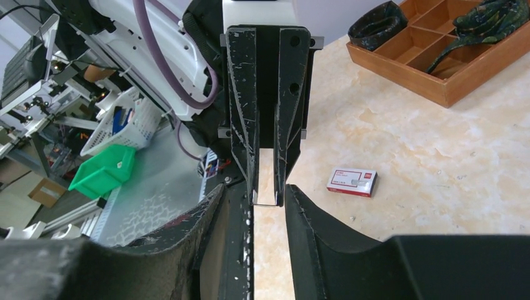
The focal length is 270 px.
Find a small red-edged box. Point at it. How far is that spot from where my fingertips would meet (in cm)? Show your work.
Where the fingertips would meet: pixel (258, 189), depth ≈ 14.9 cm
Small red-edged box: pixel (352, 181), depth ≈ 40.5 cm
Ahead = object depth − fingertip depth = 40.5 − 14.9 = 25.6 cm
Right of the fingertips ≈ 13.4 cm
Down from the fingertips ≈ 2.4 cm
Straight-line distance = √(ahead² + right² + down²) = √(25.6² + 13.4² + 2.4²) = 29.0 cm
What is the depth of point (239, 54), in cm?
19.1
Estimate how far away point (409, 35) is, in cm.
52.1
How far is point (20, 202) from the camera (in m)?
3.635
